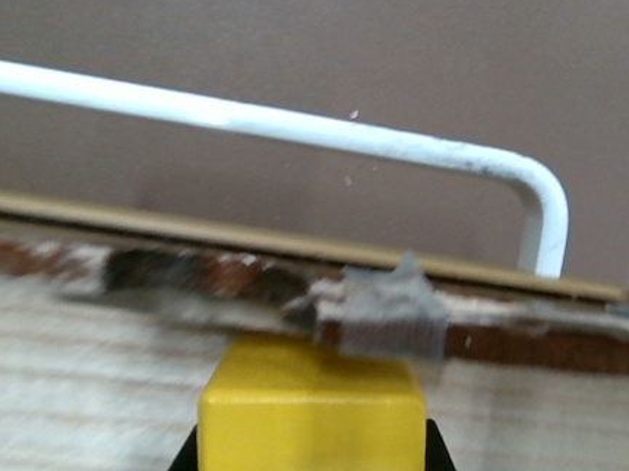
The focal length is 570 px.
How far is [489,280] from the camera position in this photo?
0.406 ft

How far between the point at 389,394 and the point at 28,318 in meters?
0.105

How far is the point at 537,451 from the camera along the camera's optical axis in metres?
0.174

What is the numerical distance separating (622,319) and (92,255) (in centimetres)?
10.0

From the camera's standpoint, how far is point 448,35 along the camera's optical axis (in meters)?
0.272

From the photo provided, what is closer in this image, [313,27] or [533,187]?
[533,187]

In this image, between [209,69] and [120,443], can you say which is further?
[209,69]

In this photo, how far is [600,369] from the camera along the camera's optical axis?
104 millimetres

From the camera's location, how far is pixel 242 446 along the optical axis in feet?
0.407

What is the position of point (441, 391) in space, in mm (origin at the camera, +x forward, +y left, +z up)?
(170, -39, -48)

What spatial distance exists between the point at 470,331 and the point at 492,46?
0.213 meters

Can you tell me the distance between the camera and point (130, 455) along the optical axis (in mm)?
170

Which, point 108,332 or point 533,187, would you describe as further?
point 108,332

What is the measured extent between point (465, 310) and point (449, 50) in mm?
203

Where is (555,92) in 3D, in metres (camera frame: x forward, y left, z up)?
(0.278, -0.122, 0.072)

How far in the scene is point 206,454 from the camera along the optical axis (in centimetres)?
12.4

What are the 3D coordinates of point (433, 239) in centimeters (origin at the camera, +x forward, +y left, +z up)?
(28.8, -6.2, -0.2)

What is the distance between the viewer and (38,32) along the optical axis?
26.5 centimetres

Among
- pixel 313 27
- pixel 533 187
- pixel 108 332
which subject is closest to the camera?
pixel 533 187

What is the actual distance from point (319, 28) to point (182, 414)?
186mm

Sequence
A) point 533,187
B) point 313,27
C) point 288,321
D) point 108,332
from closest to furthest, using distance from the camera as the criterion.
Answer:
point 288,321, point 533,187, point 108,332, point 313,27

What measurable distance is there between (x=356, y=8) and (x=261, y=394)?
20.5 centimetres

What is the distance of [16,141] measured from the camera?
27.2cm
